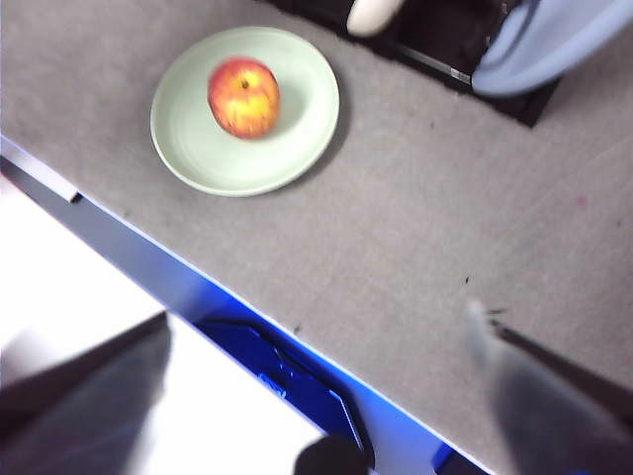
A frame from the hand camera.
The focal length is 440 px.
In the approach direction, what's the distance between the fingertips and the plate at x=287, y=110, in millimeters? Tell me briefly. The approach depth from the fingertips to the plate at x=287, y=110 is about 386 mm.
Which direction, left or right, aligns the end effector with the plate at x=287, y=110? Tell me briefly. To bring the tool in line with the plate at x=287, y=110, nudge it left.
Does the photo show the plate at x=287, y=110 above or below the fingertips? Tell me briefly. The plate at x=287, y=110 appears above the fingertips in the photo.
